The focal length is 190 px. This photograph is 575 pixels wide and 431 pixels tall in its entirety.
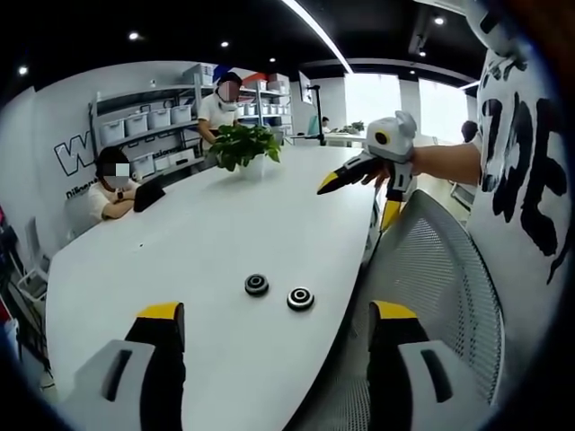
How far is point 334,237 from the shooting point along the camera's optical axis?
45.9 centimetres

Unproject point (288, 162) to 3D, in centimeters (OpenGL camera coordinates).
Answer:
(2.7, 38.1, -124.3)

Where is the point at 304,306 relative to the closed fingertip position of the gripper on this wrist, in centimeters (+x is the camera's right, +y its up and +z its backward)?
(2.7, -8.1, -16.2)

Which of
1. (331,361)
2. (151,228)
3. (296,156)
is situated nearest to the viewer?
(331,361)

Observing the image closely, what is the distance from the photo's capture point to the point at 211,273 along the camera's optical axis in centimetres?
37.8

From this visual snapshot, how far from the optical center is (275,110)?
12.751 ft

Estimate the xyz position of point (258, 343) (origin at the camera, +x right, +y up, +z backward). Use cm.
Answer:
(-3.9, -18.5, -23.6)

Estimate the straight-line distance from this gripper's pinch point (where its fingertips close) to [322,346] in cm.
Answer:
17.3

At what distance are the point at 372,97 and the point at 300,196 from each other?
17.579 feet

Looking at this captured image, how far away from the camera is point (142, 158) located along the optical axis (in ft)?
5.908

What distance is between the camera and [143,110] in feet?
6.051

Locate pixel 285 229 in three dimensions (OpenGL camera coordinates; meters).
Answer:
(0.001, -0.029, -0.514)

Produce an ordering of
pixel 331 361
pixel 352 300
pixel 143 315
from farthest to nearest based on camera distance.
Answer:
pixel 352 300 > pixel 331 361 > pixel 143 315

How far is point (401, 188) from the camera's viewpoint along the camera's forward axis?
26.1 cm

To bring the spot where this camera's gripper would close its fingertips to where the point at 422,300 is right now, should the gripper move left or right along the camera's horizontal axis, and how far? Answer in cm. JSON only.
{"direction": "right", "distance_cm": 16.3}

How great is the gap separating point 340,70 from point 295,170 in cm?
541.3

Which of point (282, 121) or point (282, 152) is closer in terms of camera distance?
point (282, 152)

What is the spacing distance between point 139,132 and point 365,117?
524.6cm

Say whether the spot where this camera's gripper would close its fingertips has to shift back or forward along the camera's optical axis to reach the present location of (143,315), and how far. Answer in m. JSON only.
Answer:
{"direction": "back", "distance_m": 0.047}

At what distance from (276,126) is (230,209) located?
163.53 inches

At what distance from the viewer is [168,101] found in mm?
2131

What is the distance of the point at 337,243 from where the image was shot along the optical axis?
0.436 meters

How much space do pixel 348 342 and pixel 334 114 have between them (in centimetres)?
581.1

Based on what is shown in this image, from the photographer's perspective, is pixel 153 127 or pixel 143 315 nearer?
pixel 143 315

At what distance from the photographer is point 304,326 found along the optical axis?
25.9cm

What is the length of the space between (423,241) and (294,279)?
23.9 cm
